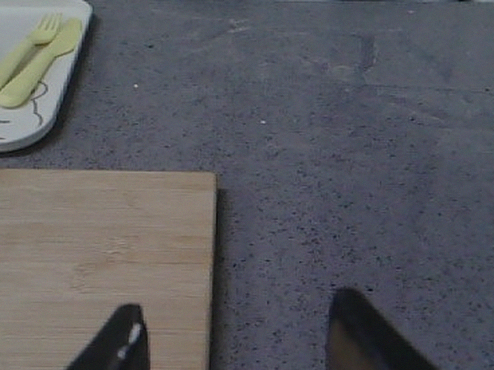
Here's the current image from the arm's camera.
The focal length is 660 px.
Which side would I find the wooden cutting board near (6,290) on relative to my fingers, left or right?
Left, judging by the image.
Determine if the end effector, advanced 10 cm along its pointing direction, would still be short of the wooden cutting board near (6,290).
yes
